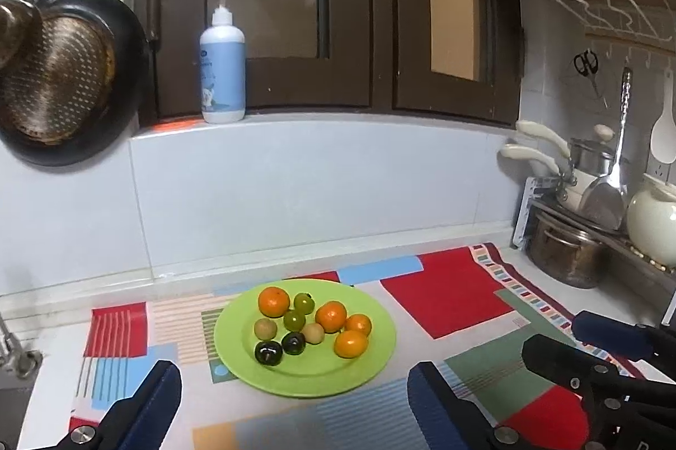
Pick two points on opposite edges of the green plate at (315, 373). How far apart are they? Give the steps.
Real span ≈ 21.3 cm
Opposite edges: (214, 338), (395, 338)
Span in pixels = 395 - 214 = 181 px
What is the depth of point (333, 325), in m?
0.404
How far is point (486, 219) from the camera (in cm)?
61.4
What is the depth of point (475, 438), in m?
0.072
